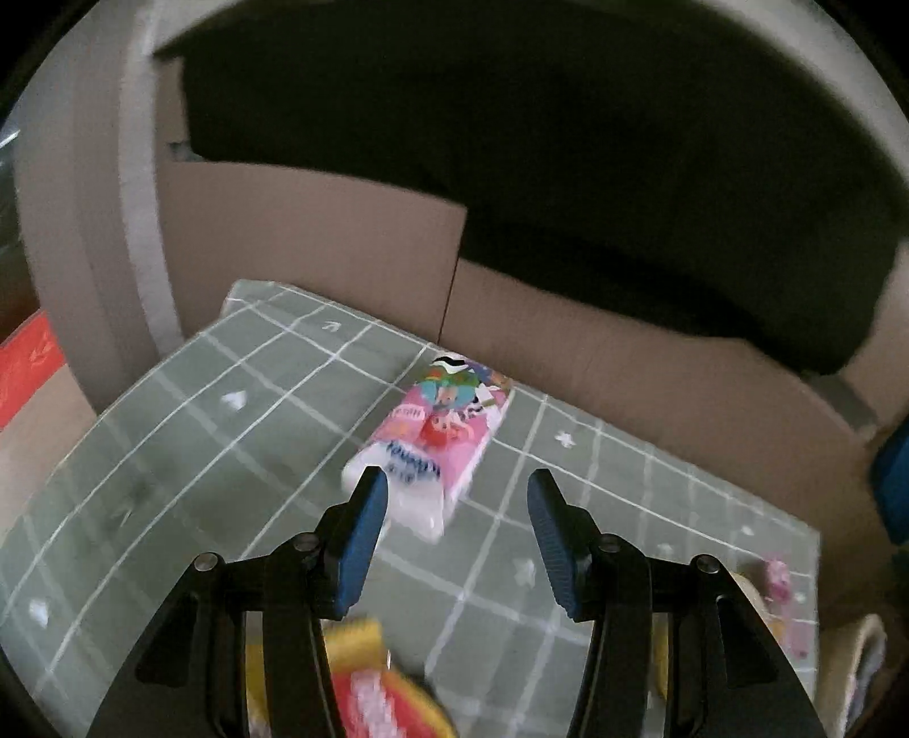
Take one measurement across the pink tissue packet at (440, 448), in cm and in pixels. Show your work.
True span ≈ 5.3 cm
Edges: (385, 418), (475, 468)
Apparent span = √((475 - 385)² + (468 - 418)²) = 103 px
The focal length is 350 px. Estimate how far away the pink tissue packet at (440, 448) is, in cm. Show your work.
Depth = focal length · true span / apparent span = 350 · 5.3 / 103 = 18.0 cm
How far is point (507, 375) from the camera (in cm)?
26.6
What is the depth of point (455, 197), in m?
0.201
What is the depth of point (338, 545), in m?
0.074
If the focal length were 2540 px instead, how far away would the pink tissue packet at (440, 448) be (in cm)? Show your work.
Depth = focal length · true span / apparent span = 2540 · 5.3 / 103 = 130.7 cm
